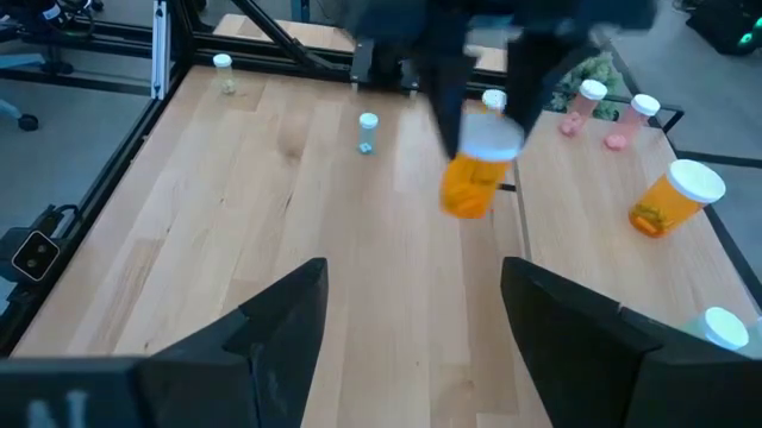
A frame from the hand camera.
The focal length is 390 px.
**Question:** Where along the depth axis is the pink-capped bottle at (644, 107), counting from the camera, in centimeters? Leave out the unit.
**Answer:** 41.2

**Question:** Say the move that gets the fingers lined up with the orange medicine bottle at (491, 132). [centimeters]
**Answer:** right: 6.0, up: 1.7

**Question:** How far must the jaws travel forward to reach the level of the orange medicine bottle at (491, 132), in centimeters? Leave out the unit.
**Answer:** 15.4

